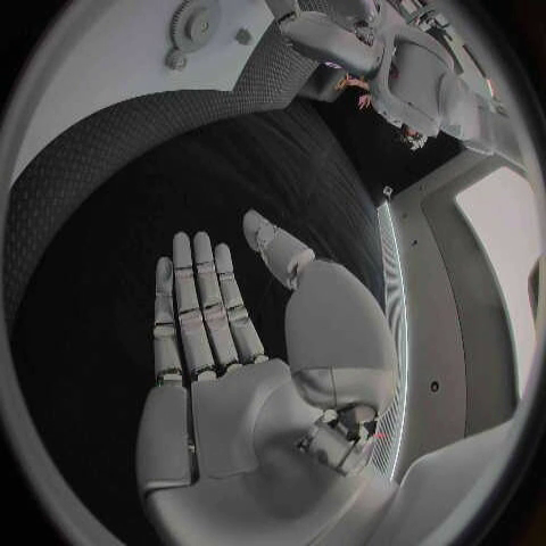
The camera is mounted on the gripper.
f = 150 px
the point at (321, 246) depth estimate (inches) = 35.5
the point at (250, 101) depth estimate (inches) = 11.9
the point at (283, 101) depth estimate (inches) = 18.0
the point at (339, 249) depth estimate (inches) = 41.0
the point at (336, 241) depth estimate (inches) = 40.8
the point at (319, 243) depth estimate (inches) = 35.1
